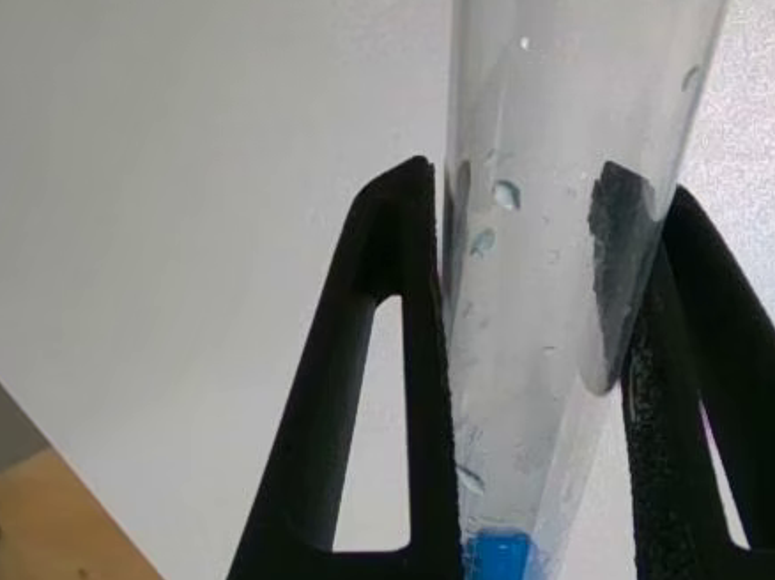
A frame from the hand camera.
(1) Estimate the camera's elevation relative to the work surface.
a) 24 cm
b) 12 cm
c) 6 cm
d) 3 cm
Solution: a
